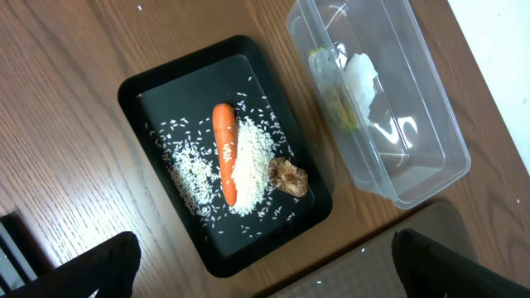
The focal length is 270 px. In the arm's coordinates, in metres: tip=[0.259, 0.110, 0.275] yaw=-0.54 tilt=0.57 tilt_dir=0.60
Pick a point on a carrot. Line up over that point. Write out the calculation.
Carrot: at (224, 118)
Where the gripper would land: (212, 184)
Offset right in the picture: about 0.012 m
Offset up in the picture: about 0.087 m
Picture right, in the arm's axes = (cos(yaw), sin(yaw)) = (cos(-0.54), sin(-0.54)) = (0.858, -0.514)
Picture up, in the arm's axes = (-sin(yaw), cos(yaw)) = (0.514, 0.858)
Move = offset right * picture right + offset up * picture up = 0.012 * (0.858, -0.514) + 0.087 * (0.514, 0.858) = (0.055, 0.068) m
Target = tip + move = (0.259, 0.110) + (0.055, 0.068) = (0.314, 0.178) m
Distance to move = sqrt(0.055^2 + 0.068^2) = 0.087 m
Lined up to begin with (within 0.02 m)? 0.087 >= 0.02, so no
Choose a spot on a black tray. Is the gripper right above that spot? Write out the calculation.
Black tray: at (175, 91)
Where the gripper would land: (212, 184)
Offset right in the picture: about -0.051 m
Offset up in the picture: about 0.124 m
Picture right, in the arm's axes = (cos(yaw), sin(yaw)) = (cos(-0.54), sin(-0.54)) = (0.858, -0.514)
Picture up, in the arm's axes = (-sin(yaw), cos(yaw)) = (0.514, 0.858)
Move = offset right * picture right + offset up * picture up = -0.051 * (0.858, -0.514) + 0.124 * (0.514, 0.858) = (0.020, 0.133) m
Target = tip + move = (0.259, 0.110) + (0.020, 0.133) = (0.279, 0.243) m
Distance to move = sqrt(0.020^2 + 0.133^2) = 0.134 m
Lined up (within 0.02 m)? 0.134 >= 0.02, so no
